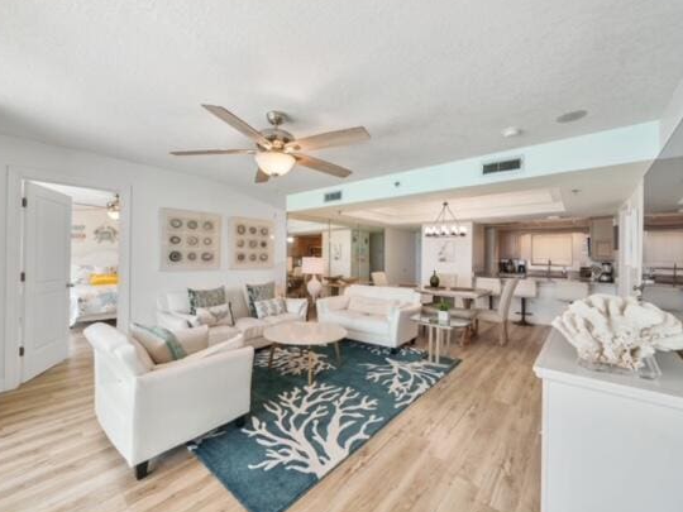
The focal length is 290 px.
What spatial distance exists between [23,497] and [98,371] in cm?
77

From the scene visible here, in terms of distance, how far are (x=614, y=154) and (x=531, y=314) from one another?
13.9 ft

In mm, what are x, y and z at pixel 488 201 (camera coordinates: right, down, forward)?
(2973, -1111, 6066)

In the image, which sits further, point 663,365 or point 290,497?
point 290,497

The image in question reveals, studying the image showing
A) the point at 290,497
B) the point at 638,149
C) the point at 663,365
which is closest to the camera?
the point at 663,365

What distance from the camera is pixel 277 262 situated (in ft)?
18.3

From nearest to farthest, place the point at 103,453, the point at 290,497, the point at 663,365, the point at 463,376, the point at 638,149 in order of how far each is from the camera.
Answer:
the point at 663,365
the point at 290,497
the point at 103,453
the point at 638,149
the point at 463,376

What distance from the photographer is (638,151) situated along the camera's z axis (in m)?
2.61

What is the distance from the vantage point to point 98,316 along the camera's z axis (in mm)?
5237

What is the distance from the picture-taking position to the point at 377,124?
8.54 ft

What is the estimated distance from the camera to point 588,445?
1056 mm

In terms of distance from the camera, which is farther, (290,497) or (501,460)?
(501,460)

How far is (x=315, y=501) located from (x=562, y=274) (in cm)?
699

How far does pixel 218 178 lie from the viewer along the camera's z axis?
4427 millimetres

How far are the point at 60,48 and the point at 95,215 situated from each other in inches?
259

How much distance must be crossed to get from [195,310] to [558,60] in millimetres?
4128

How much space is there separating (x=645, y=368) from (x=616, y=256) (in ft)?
19.2

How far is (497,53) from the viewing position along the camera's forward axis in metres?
1.71

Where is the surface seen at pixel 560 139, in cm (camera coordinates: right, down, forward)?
(211, -113, 291)

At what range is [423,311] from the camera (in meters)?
4.79

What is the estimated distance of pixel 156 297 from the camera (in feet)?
12.9

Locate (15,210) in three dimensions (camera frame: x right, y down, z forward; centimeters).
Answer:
(-339, -47, 285)

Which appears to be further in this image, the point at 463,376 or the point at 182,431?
the point at 463,376
